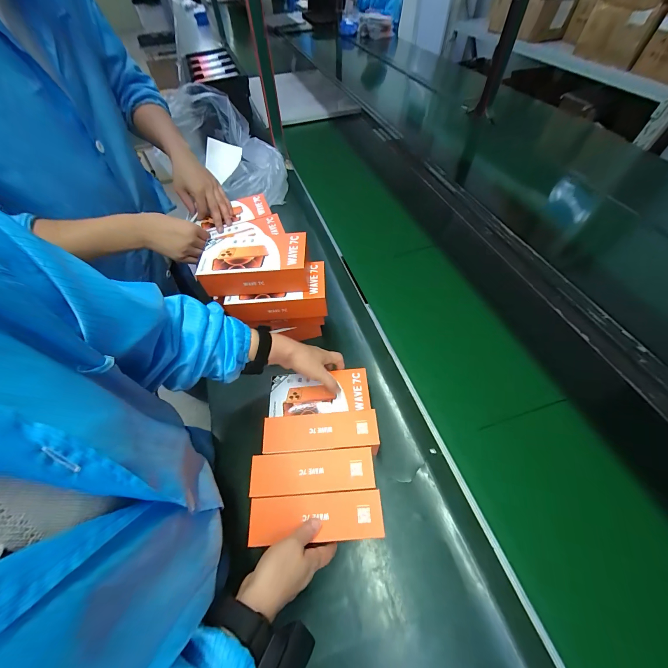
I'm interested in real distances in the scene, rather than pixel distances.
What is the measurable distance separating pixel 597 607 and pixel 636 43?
2.504 m

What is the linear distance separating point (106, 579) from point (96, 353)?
0.156 metres

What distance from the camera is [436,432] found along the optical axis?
52.7cm

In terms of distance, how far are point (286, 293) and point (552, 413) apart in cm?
61.6

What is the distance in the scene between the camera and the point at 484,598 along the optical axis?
1.288ft

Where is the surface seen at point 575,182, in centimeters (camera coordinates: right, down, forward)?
(149.0, -93.6, 175.2)

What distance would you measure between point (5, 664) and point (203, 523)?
0.162 metres

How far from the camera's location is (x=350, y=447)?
1.414 ft

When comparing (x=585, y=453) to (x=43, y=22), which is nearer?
(x=43, y=22)

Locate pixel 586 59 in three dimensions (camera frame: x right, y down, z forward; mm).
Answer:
(1518, -1647, 1706)

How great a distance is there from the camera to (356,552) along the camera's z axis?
0.435 metres

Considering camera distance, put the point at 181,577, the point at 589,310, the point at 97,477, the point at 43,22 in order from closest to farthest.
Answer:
the point at 97,477, the point at 181,577, the point at 43,22, the point at 589,310

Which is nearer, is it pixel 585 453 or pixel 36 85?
pixel 36 85

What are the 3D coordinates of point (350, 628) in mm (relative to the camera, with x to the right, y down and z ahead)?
(22, 403, 388)

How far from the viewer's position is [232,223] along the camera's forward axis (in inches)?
24.78

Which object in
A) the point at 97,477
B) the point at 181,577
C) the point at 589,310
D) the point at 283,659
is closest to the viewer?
the point at 97,477

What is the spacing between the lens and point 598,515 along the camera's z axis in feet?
1.830

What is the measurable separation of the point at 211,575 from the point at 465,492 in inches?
15.44

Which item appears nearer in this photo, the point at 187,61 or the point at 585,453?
the point at 585,453

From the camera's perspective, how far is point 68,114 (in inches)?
19.36

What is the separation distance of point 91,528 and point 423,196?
4.072 ft

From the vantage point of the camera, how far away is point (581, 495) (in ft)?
1.897

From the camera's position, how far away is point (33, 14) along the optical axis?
0.425 meters
